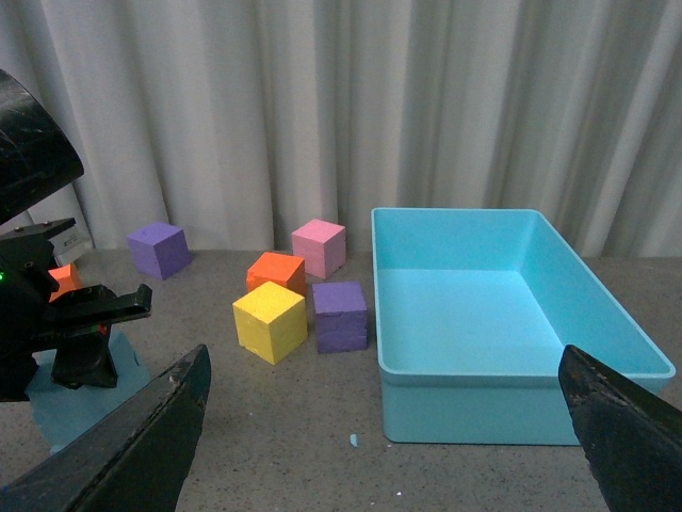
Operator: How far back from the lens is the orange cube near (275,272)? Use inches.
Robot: about 21 inches
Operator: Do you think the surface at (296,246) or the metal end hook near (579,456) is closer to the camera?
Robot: no metal end hook in view
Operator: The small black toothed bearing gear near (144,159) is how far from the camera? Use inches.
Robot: not in this picture
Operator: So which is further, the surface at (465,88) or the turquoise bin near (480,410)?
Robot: the surface at (465,88)
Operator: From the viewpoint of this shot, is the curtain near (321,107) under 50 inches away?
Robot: yes
